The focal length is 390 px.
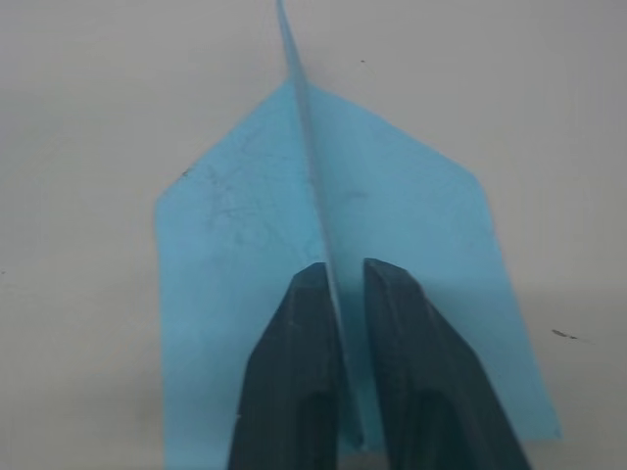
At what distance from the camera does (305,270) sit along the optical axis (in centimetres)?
8.7

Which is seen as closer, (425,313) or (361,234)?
(425,313)

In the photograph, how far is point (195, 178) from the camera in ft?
0.365

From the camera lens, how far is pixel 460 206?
0.372 ft

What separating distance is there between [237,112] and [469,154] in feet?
0.250

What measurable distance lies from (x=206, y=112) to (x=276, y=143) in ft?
0.100

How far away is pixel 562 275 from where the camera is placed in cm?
10.6

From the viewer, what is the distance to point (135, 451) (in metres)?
0.088

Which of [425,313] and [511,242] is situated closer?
[425,313]

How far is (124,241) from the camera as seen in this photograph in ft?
0.356

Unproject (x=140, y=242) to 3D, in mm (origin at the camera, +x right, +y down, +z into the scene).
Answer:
(-49, 3, 108)

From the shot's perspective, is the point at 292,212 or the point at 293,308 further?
the point at 292,212

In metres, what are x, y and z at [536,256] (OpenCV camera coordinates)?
(0.063, 0.007, 0.108)

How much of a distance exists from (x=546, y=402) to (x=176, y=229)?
0.105 m

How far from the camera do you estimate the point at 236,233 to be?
0.353ft

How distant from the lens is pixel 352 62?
131mm

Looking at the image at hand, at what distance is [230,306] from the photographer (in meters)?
0.099

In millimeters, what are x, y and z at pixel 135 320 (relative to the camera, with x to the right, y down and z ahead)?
(-47, 23, 100)

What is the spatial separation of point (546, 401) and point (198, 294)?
92mm

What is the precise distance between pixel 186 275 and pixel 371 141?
0.068m

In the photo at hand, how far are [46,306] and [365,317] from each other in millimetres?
85
